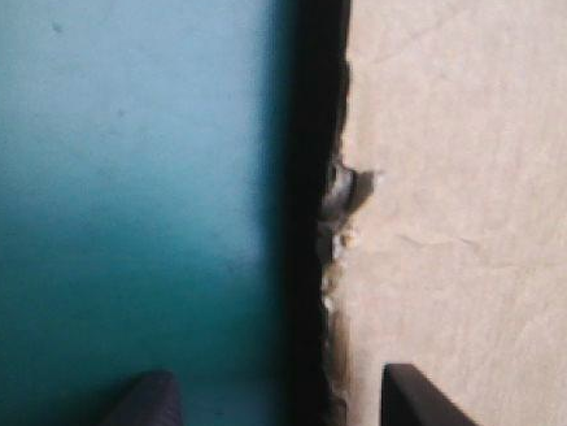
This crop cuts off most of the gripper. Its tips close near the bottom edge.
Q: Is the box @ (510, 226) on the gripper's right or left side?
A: right
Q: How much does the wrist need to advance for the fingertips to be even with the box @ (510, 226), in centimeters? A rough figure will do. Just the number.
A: 4
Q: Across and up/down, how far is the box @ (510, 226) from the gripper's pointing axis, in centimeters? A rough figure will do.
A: right by 6, up by 2
